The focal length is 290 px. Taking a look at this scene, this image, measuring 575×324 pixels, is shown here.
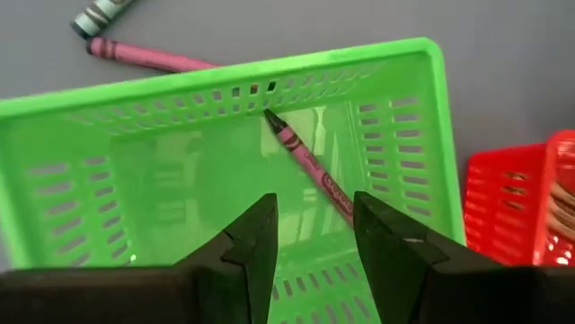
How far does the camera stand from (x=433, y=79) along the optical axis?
0.106 m

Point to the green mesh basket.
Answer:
[431,107]

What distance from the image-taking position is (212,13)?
0.144m

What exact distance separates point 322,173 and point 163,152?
80mm

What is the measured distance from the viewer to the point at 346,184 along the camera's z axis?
16.1cm

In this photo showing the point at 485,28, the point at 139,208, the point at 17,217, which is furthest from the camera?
the point at 485,28

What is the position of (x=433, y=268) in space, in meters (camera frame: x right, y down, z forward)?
(0.029, 0.021, 0.057)

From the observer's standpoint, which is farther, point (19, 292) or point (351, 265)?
point (351, 265)

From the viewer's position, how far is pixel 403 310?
0.227 ft

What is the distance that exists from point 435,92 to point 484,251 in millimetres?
99

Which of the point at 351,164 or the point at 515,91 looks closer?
the point at 351,164

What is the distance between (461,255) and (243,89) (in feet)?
0.264

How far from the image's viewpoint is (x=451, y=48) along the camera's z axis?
17.1 cm

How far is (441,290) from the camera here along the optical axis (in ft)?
0.179

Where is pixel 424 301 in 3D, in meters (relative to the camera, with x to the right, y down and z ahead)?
(0.029, 0.029, 0.060)

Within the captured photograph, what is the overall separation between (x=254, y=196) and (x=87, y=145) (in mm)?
77

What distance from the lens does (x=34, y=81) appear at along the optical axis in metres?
0.132

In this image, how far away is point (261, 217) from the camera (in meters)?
0.082
